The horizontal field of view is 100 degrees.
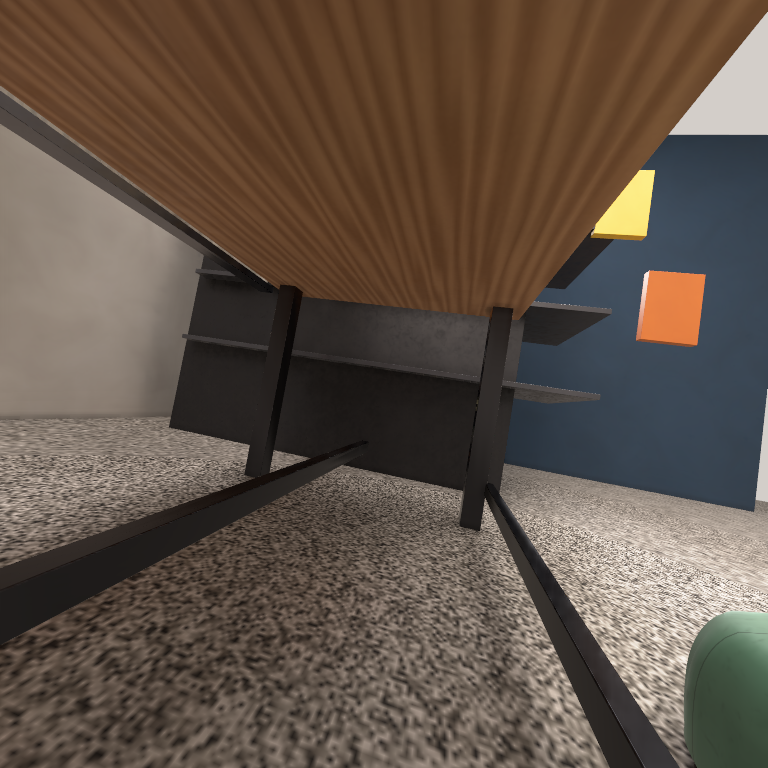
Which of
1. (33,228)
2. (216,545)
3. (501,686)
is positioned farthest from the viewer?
(33,228)

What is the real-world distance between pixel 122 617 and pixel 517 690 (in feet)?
1.944

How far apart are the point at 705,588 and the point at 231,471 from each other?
161.2 centimetres

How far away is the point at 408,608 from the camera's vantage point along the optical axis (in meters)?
0.614

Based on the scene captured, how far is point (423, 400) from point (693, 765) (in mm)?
1363

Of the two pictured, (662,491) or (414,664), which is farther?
(662,491)

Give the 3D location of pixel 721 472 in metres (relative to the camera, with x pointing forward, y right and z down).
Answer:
(2.634, 2.769, 0.726)

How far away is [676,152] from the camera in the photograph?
9.503 ft

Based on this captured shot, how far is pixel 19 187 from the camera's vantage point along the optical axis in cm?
142.1

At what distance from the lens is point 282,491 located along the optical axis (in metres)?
0.579

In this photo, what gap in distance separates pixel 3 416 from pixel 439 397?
2.064 m

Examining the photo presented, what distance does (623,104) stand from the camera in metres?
0.384

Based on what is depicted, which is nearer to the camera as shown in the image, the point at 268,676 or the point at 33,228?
the point at 268,676

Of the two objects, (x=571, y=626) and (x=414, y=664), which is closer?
(x=571, y=626)

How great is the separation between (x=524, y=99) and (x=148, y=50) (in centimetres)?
48.7

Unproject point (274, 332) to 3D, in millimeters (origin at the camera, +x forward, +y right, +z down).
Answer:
(1297, -442, -208)

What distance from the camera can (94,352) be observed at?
5.976 feet

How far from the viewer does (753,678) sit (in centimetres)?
33.7

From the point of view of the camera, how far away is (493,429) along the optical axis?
111.0cm

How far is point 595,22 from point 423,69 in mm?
175

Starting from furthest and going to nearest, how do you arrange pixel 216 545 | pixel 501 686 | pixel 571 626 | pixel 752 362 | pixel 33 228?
pixel 752 362 > pixel 33 228 > pixel 216 545 > pixel 501 686 > pixel 571 626

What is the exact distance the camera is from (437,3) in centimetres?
31.8

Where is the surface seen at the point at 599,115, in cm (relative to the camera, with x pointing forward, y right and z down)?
(40.2, 27.0, -33.6)
